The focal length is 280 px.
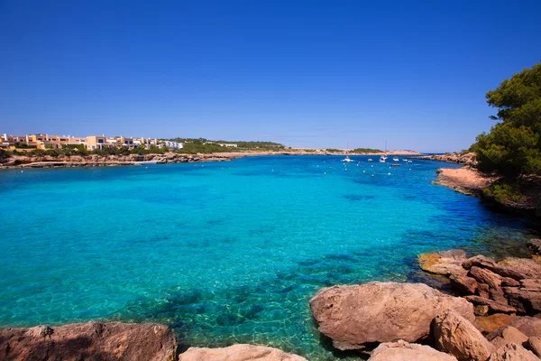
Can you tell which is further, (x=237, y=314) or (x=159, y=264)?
(x=159, y=264)

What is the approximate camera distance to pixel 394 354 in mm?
6121

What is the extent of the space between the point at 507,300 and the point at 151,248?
1690 centimetres

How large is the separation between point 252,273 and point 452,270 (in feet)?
29.6

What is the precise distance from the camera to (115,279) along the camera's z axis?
12.8m

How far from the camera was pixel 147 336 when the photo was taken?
7426mm

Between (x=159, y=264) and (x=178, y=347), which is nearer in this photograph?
(x=178, y=347)

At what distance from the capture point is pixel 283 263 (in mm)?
14492

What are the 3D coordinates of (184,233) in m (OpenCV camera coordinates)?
(-6.11, 3.74, 19.89)

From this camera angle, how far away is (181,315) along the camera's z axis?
977 centimetres

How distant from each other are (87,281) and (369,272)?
1286 cm

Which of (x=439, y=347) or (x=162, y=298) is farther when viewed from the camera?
(x=162, y=298)

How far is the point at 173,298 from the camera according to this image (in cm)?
1095

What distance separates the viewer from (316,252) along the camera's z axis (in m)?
16.0

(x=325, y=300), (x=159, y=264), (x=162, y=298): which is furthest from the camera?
(x=159, y=264)

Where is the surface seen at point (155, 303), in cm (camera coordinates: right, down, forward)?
(-432, 462, 1053)

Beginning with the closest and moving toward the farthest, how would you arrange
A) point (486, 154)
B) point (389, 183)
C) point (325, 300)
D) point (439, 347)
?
point (439, 347), point (325, 300), point (486, 154), point (389, 183)

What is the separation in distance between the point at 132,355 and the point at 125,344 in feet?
1.08

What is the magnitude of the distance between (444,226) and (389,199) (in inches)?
494

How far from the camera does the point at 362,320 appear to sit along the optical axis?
321 inches

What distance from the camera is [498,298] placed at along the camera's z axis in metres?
9.76

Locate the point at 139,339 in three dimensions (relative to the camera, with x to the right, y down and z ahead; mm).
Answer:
(-3426, 4155, 7320)

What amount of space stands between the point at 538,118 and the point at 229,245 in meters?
24.9
